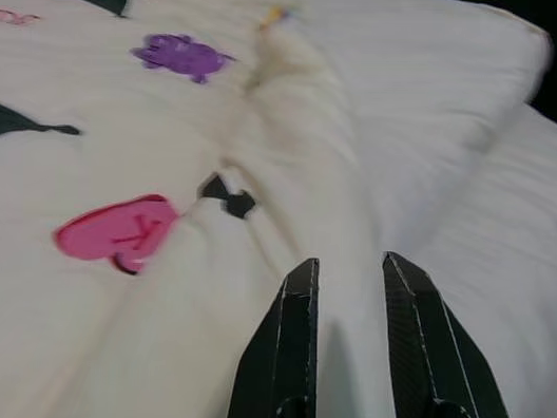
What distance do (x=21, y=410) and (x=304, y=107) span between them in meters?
0.196

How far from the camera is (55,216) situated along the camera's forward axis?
25.1 cm

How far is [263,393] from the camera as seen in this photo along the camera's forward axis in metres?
0.070

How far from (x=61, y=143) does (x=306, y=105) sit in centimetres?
18.7

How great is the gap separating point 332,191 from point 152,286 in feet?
0.285

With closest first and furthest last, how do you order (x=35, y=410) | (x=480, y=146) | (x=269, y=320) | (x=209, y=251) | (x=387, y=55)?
(x=269, y=320) < (x=35, y=410) < (x=209, y=251) < (x=480, y=146) < (x=387, y=55)

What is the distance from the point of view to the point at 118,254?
0.771ft

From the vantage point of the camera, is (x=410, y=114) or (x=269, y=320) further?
(x=410, y=114)

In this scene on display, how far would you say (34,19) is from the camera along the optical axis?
50.6 cm

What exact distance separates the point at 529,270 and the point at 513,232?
35 millimetres

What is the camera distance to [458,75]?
0.410 meters

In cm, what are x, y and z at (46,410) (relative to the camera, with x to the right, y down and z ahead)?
(-7.8, 6.8, 14.7)

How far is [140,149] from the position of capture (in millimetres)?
330

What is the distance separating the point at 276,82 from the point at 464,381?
22.7cm

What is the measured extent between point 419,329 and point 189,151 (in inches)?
11.17

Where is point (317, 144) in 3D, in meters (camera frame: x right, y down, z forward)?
(0.020, -0.034, 0.224)

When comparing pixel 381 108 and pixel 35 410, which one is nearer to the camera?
pixel 35 410

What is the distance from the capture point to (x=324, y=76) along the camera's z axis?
264 mm

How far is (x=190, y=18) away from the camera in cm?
59.1

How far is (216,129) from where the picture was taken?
369 millimetres

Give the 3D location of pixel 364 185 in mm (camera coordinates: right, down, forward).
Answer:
(44, -12, 218)

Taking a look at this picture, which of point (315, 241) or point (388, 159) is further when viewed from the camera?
point (388, 159)

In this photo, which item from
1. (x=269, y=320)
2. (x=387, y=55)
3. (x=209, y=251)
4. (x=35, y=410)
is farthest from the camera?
(x=387, y=55)
